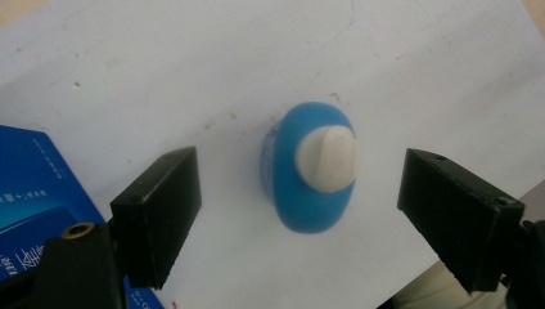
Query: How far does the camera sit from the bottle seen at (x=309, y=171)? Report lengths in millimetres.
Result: approx. 136 mm
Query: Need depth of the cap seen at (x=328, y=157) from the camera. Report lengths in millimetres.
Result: approx. 131 mm
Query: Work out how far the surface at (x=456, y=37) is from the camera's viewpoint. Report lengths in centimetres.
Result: approx. 34.7 cm
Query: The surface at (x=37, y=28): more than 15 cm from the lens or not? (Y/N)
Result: Y
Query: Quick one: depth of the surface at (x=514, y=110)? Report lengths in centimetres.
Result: approx. 35.4 cm
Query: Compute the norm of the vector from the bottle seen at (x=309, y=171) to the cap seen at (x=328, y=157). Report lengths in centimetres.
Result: approx. 1.2 cm
